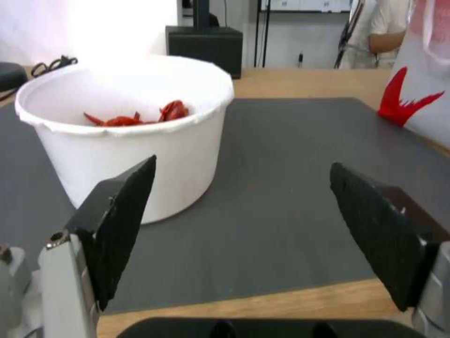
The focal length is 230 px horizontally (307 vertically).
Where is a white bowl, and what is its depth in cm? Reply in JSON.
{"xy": [88, 154], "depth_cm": 20.4}
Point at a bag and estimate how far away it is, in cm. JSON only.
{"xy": [416, 97], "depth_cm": 41.2}
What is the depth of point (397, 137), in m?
0.425
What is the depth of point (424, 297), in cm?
7.3
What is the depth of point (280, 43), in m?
3.036
